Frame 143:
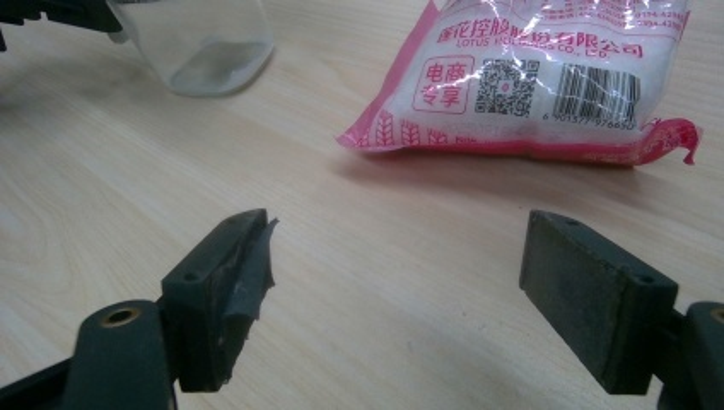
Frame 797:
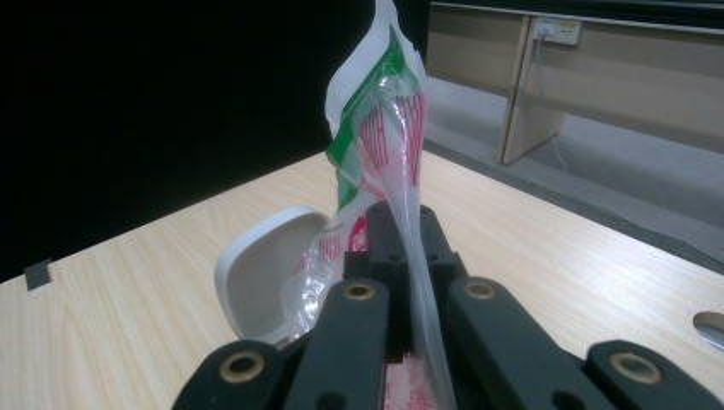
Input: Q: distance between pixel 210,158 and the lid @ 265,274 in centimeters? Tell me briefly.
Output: About 62.9 cm apart.
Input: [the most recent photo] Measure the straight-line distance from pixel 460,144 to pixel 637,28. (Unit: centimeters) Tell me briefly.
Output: Roughly 94.7 cm.
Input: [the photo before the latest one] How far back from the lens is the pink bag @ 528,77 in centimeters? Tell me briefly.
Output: 14.3 cm.
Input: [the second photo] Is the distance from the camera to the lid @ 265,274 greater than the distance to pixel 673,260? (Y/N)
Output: N
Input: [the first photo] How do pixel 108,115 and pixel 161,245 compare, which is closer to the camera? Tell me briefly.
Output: Pixel 161,245 is the nearer one.
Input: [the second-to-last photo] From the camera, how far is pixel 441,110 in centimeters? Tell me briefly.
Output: It's about 16.0 cm away.
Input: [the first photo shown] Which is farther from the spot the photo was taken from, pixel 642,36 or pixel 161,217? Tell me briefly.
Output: Pixel 161,217 is the more distant one.
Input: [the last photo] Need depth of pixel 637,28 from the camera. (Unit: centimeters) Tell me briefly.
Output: Somewhere near 125.9 cm.
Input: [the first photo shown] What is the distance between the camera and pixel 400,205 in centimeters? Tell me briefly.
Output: Estimated at 17.2 cm.
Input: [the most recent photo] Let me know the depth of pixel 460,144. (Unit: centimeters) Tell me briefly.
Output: It's roughly 207.9 cm from the lens.
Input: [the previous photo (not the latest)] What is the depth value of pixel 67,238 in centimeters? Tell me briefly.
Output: Approximately 18.9 cm.
